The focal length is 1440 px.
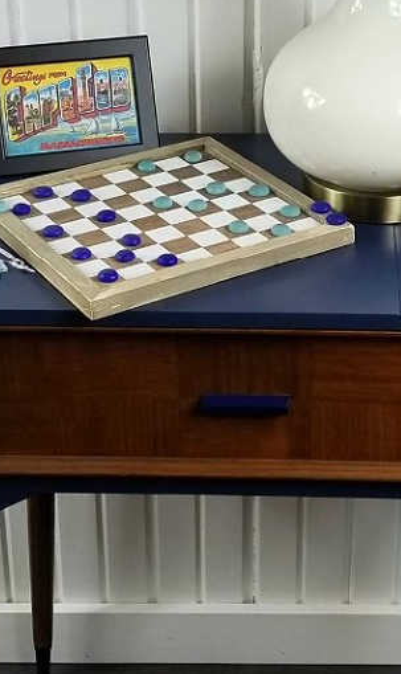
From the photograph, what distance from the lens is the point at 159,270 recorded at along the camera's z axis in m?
1.32

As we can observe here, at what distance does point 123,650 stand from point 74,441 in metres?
0.68

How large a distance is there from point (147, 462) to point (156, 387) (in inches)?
3.2

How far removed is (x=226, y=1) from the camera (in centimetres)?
160

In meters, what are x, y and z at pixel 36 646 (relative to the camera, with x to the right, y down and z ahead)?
(-0.21, 0.40, 1.93)

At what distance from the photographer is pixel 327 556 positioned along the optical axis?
1905mm

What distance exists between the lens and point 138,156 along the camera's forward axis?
1.53m

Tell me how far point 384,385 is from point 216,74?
0.50 meters

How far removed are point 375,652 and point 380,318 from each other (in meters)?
0.82

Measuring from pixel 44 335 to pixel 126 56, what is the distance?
362 millimetres

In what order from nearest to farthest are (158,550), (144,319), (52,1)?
(144,319)
(52,1)
(158,550)

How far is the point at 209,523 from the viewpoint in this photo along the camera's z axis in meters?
1.89

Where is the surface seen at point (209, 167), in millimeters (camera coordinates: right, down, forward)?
(10, -179, 1521)

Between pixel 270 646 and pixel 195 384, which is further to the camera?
pixel 270 646

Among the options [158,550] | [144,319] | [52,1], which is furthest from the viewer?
[158,550]

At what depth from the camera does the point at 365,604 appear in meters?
1.94

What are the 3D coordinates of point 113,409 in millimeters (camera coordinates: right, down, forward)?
(-81, 67, 1360)

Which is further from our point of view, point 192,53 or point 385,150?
point 192,53

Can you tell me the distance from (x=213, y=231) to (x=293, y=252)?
8 centimetres

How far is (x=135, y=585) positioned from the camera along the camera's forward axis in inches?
76.9

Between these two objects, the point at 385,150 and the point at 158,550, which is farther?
the point at 158,550

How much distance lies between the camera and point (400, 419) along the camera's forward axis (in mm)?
1336

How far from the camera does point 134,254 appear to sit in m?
1.35
